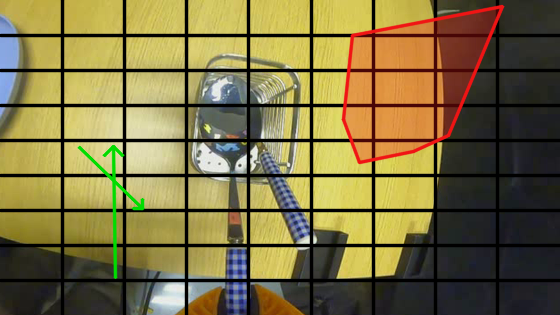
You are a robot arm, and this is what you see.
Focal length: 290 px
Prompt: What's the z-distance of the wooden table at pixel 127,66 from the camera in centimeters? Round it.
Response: 25

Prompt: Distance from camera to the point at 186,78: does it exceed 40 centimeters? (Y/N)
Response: N

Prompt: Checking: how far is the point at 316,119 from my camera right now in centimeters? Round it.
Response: 32

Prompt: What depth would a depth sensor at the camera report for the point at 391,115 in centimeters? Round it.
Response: 36

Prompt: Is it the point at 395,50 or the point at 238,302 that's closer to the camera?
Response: point at 238,302

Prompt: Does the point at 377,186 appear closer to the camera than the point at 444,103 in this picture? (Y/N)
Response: Y

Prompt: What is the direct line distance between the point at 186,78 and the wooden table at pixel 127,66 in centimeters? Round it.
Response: 6

